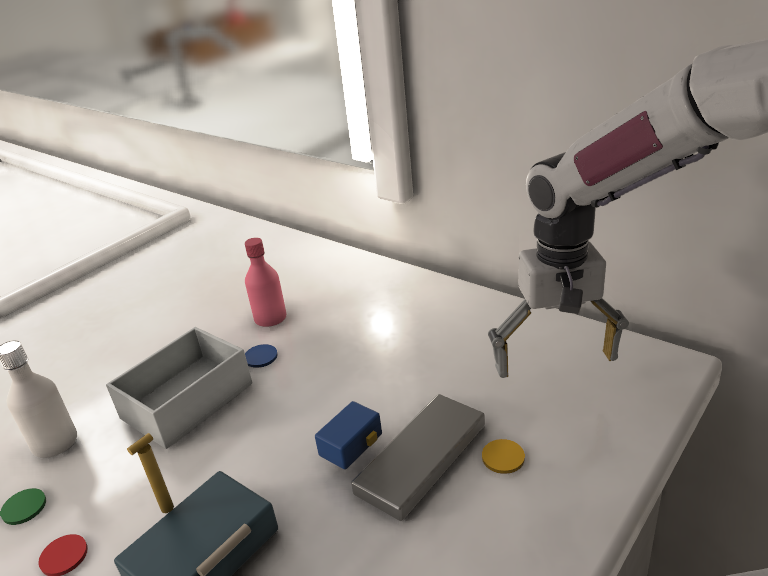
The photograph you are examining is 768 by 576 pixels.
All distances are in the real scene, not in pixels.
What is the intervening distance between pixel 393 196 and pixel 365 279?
16.9cm

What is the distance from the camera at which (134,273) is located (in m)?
1.44

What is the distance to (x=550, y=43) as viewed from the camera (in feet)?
3.31

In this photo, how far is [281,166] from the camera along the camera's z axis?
1.54 metres

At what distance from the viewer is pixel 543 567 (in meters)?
0.76

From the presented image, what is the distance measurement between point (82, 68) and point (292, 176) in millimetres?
748

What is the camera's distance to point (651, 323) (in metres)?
1.13

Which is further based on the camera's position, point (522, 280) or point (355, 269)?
point (355, 269)

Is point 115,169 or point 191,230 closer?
point 191,230

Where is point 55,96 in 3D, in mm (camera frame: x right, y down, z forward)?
(-962, -561, 1990)

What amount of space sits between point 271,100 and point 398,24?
0.38m

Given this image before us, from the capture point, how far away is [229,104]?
150.8cm

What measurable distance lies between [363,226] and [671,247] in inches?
25.39

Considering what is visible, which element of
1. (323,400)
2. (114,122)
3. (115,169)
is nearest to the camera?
(323,400)

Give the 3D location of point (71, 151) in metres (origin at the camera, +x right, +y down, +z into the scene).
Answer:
(-0.989, -0.432, 2.152)

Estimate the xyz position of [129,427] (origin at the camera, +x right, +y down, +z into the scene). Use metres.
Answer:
(-0.385, 0.211, 1.028)

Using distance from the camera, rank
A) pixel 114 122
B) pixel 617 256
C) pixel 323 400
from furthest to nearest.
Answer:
pixel 114 122 → pixel 617 256 → pixel 323 400

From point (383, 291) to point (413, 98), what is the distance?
35.6 cm

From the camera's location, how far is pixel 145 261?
4.841 ft

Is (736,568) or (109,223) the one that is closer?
(736,568)

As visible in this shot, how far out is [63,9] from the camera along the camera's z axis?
174.0 centimetres

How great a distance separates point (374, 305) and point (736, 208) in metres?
0.60

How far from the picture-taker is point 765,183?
918mm
